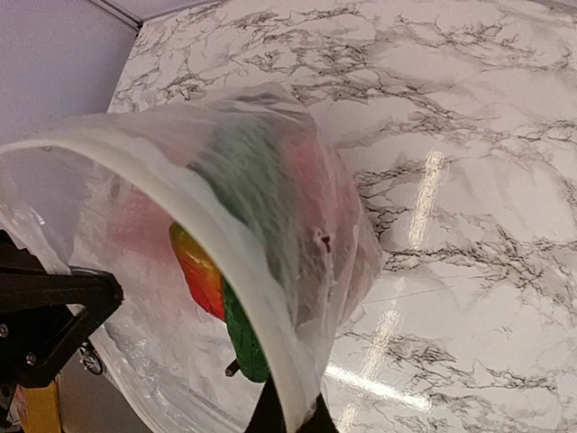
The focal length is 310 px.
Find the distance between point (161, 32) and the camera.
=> Around 60.1 cm.
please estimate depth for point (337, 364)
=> I'd estimate 34.4 cm.
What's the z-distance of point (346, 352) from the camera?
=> Looks like 34.1 cm.
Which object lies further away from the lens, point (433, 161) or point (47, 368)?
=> Looks like point (433, 161).
